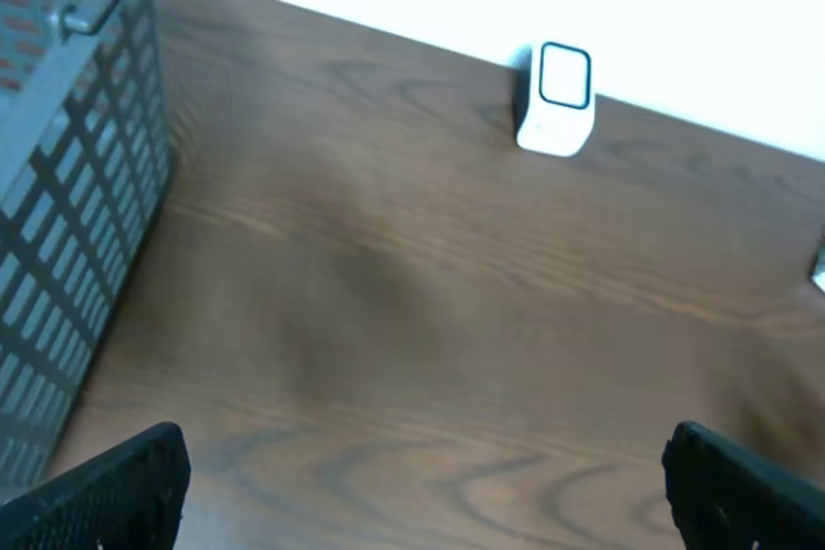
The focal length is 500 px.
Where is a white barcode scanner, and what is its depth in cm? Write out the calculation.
Position in the image: (552, 93)
Edge pixels: (553, 42), (553, 155)
Size in the image = 155 - 42 = 113 px
Physical size ≈ 13.8 cm
Depth = focal length · physical size / size in the image = 500 · 13.8 / 113 = 61.1 cm
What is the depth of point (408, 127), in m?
0.62
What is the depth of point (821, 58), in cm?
65.8
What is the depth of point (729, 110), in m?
0.75
